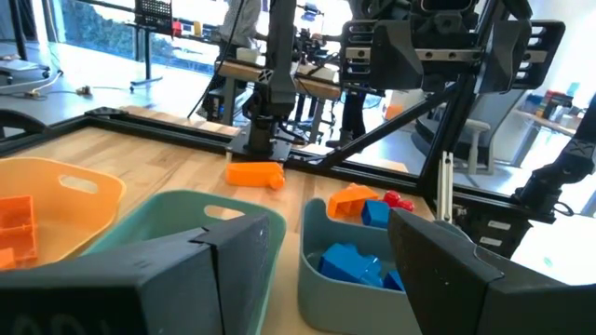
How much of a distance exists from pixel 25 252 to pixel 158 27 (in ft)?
13.38

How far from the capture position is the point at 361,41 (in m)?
0.28

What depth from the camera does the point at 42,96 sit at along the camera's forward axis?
290.9 cm

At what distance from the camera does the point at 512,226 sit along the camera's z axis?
2.116ft

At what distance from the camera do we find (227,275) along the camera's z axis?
6.5 cm

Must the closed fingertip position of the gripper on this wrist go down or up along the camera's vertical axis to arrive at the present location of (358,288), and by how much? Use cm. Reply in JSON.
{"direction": "down", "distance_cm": 8.2}

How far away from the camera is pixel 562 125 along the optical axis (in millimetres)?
3204

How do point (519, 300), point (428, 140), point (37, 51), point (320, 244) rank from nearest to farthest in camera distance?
point (519, 300) < point (320, 244) < point (428, 140) < point (37, 51)

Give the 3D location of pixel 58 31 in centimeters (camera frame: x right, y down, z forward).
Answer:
(-317.5, -181.7, 389.4)

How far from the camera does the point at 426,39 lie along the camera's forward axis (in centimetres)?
28.0

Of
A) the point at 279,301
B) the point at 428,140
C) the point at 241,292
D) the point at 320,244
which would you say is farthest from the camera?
the point at 428,140

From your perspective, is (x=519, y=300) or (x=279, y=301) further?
(x=279, y=301)

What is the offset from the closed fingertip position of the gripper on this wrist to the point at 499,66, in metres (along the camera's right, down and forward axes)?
(0.139, -0.097, 0.114)

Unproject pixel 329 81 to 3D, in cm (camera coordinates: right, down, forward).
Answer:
(18.6, -58.9, 200.1)

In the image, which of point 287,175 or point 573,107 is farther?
point 573,107

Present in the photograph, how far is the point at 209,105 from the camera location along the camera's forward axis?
260.0 cm

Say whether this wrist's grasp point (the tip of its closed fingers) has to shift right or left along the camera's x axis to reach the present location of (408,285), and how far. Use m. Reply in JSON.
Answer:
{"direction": "right", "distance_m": 0.021}

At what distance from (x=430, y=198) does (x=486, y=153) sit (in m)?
2.01

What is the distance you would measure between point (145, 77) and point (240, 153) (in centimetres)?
399.5

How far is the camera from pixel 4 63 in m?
3.09

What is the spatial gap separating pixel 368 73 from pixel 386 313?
224mm

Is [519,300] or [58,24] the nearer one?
[519,300]

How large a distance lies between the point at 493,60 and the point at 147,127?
64.9 centimetres

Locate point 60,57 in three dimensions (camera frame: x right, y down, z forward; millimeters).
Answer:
(-3142, -1478, 3896)

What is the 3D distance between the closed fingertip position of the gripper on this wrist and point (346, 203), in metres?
0.40

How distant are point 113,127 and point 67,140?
0.10 meters

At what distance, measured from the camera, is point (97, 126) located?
635mm
